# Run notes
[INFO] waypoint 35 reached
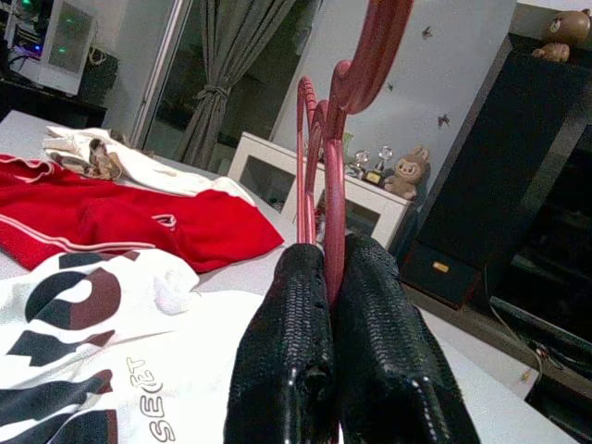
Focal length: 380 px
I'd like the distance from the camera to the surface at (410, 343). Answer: ~5.9 cm
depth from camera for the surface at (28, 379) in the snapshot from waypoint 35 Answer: ~24.3 cm
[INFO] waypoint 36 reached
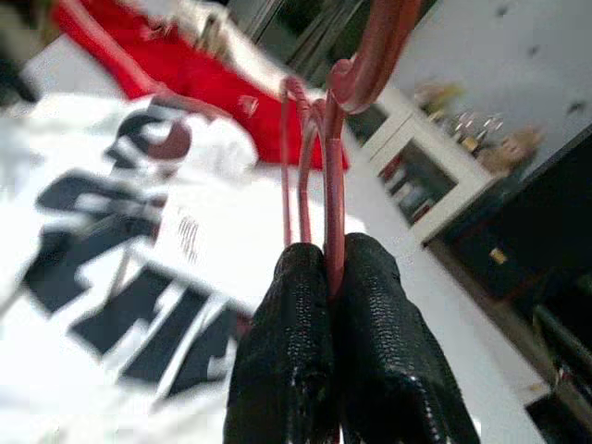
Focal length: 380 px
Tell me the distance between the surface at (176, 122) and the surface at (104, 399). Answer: ~28.7 cm
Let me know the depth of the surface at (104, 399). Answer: ~19.1 cm
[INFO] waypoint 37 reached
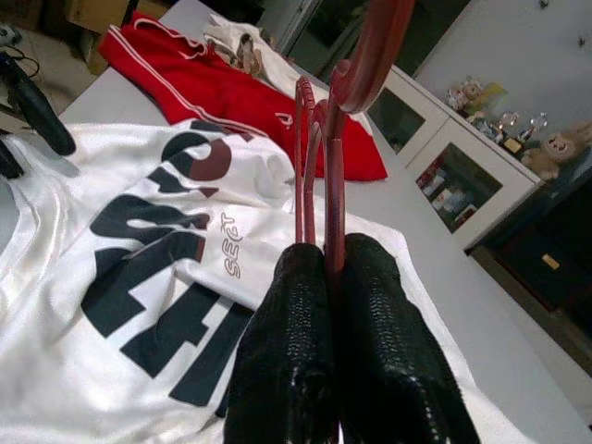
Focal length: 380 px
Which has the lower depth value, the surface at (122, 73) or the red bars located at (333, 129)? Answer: the red bars located at (333, 129)
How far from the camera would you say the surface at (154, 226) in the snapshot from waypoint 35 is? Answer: ~44.2 cm
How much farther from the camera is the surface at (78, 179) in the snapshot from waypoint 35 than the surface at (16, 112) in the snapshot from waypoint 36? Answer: 32.4 cm
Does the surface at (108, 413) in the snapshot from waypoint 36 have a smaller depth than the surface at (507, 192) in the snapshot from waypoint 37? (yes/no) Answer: yes
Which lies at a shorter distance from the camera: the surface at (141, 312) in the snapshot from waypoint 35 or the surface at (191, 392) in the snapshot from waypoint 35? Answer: the surface at (191, 392) in the snapshot from waypoint 35
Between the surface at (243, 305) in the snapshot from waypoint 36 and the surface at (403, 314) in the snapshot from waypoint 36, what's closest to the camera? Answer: the surface at (403, 314) in the snapshot from waypoint 36
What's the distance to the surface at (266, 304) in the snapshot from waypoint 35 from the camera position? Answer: ~7.0 cm
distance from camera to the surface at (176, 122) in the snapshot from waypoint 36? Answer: ~40.1 cm
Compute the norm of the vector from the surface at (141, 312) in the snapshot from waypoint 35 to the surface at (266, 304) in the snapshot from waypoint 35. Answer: ~31.8 cm
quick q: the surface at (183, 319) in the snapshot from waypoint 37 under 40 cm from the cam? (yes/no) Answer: yes
